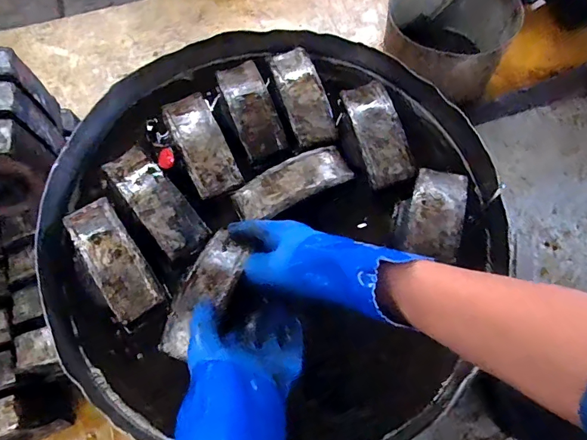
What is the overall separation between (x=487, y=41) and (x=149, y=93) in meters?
0.872

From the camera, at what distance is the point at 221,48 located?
647 millimetres

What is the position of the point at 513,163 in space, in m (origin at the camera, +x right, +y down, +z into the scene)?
(0.512, -0.132, 0.965)

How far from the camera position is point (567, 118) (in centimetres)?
99.2

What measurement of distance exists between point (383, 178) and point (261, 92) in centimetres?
20.4

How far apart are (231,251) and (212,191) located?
94 millimetres

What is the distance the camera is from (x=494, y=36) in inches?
40.85

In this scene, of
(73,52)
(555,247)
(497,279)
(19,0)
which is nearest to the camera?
(497,279)

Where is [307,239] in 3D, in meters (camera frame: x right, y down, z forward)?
(0.015, 0.020, 0.437)

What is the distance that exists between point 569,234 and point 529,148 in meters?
0.214

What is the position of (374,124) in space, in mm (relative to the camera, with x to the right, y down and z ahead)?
(108, -126, 552)

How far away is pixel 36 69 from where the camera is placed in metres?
1.100

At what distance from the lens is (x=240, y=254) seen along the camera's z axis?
0.510 metres

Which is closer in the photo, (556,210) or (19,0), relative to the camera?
(556,210)

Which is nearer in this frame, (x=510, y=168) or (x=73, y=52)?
(x=510, y=168)

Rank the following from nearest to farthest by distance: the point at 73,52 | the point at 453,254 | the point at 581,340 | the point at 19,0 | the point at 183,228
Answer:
the point at 581,340 → the point at 453,254 → the point at 183,228 → the point at 73,52 → the point at 19,0

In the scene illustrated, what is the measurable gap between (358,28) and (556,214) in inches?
27.38

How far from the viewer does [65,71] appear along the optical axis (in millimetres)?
1117

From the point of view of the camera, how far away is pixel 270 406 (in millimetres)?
358

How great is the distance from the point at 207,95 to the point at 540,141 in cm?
78.6

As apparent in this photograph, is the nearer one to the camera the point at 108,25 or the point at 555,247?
the point at 555,247

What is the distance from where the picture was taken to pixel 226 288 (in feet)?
1.584

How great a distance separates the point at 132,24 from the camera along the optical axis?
118.7 cm
